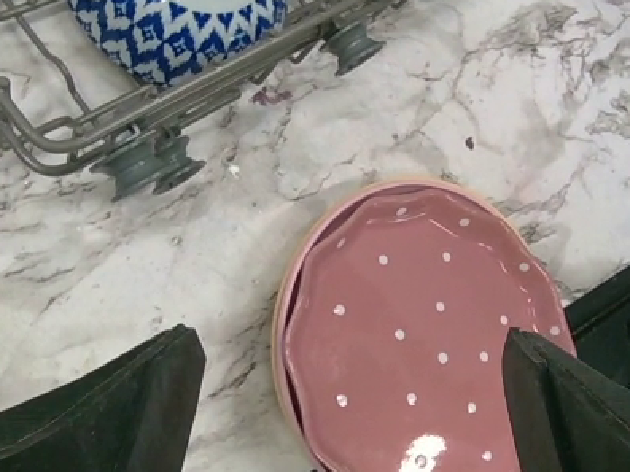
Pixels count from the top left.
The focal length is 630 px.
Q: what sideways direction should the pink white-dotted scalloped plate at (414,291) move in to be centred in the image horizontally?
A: left
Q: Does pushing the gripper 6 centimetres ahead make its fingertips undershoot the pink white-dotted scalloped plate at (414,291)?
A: Yes.
